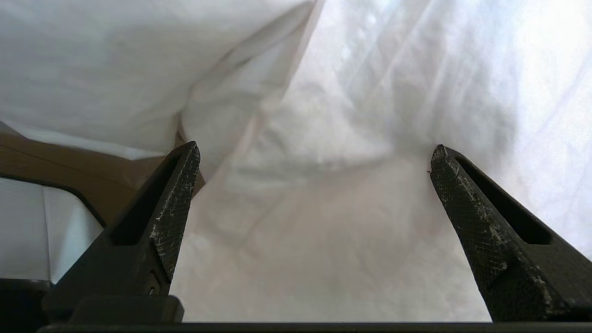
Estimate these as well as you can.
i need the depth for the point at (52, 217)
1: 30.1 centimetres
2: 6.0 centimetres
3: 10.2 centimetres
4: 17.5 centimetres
1
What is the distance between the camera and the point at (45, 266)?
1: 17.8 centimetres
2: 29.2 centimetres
2
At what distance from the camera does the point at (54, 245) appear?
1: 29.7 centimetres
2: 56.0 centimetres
1
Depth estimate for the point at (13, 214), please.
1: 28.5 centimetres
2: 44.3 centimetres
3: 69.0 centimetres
1
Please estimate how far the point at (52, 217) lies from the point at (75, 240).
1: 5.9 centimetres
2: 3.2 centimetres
2
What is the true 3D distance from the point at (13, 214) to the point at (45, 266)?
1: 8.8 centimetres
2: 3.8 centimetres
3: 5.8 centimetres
3
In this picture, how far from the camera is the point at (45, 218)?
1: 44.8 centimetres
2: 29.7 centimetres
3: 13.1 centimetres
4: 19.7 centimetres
2
